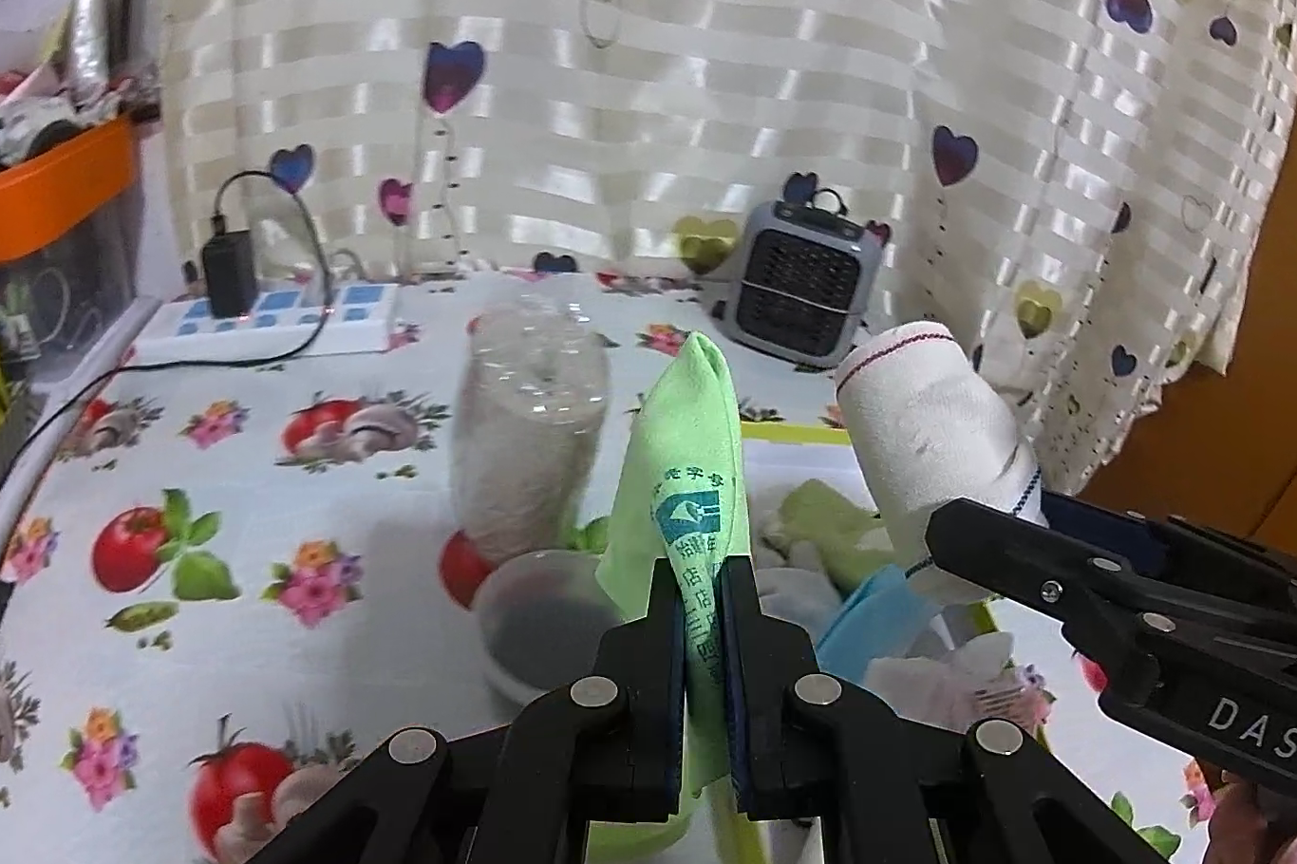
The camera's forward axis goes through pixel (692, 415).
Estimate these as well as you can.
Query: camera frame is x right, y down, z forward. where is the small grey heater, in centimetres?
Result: (8.3, -11.7, 48.2)
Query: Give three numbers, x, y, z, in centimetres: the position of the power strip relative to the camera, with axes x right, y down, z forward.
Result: (-27.7, -7.5, 40.1)
